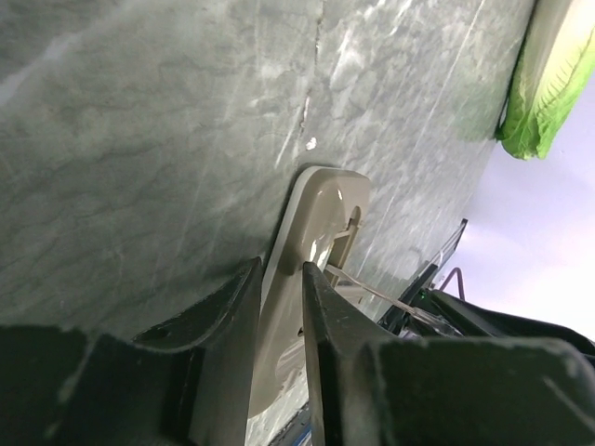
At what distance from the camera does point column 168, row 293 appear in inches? about 4.8 inches
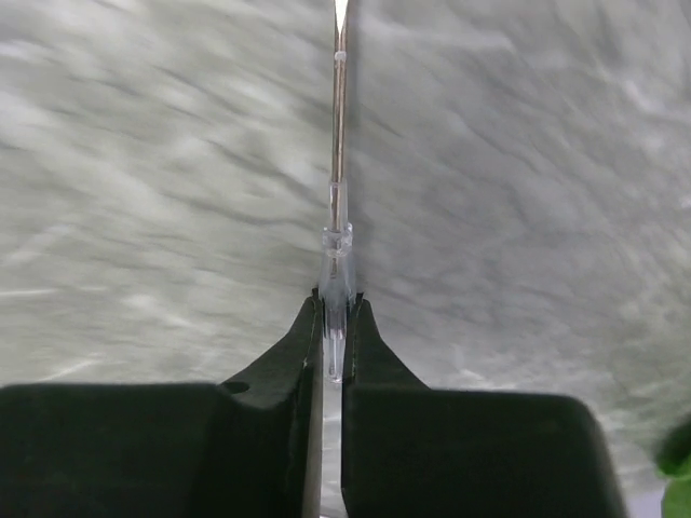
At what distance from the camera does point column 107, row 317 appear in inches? about 6.0 inches
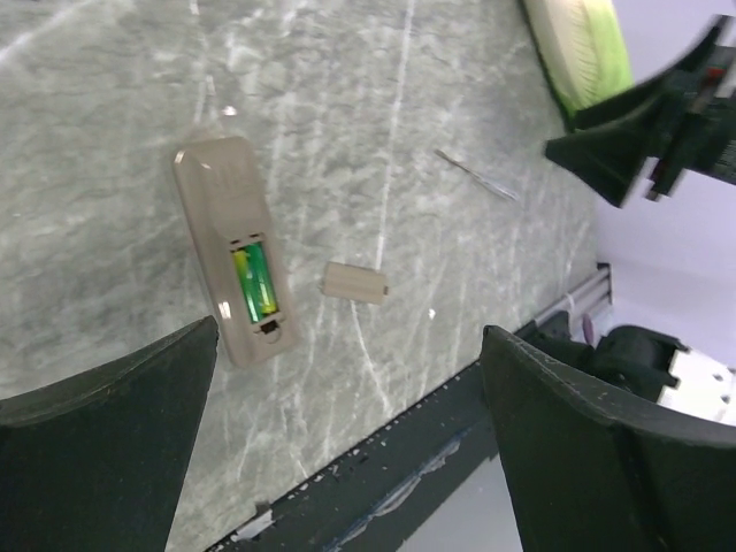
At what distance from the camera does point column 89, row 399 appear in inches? about 3.2 inches
